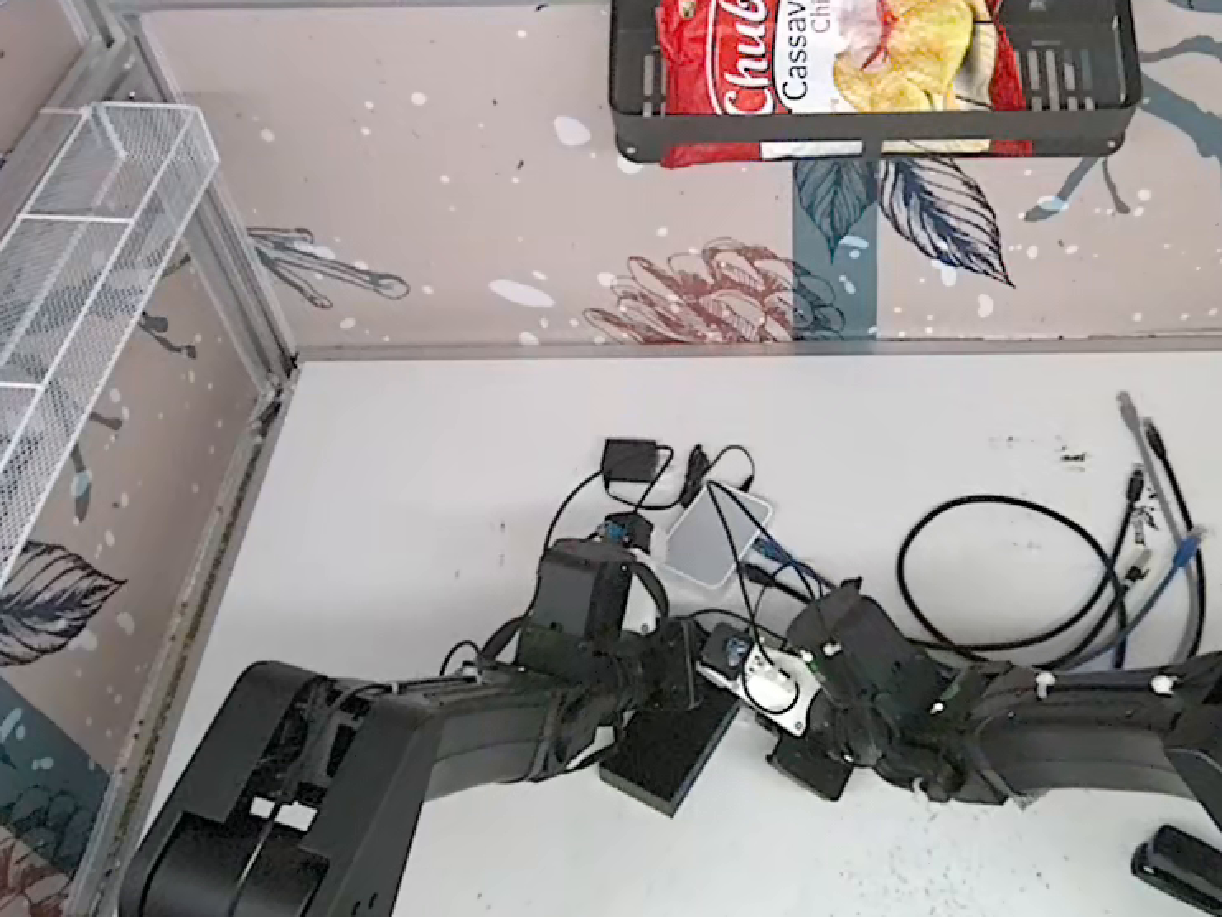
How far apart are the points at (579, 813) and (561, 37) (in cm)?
65.2
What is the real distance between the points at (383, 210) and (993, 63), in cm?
61.1
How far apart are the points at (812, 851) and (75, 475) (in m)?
0.66
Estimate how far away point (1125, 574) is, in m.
1.05
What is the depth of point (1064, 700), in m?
0.64
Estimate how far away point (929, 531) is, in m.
1.09
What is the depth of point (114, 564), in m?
1.01
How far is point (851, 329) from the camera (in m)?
1.28
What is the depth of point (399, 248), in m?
1.21
